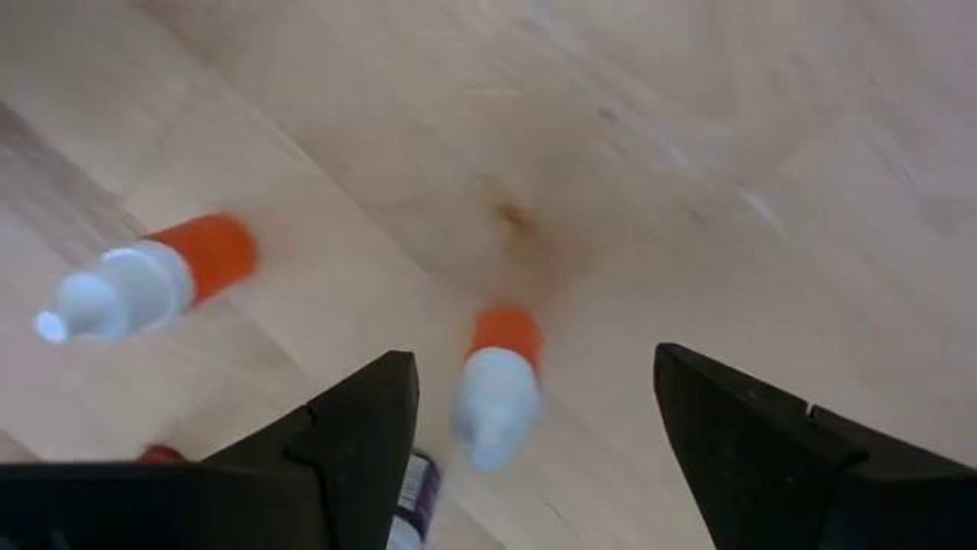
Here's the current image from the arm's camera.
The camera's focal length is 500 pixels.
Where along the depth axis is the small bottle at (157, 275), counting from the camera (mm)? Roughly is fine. 99 millimetres
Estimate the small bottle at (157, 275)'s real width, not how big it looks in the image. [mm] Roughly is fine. 17 millimetres
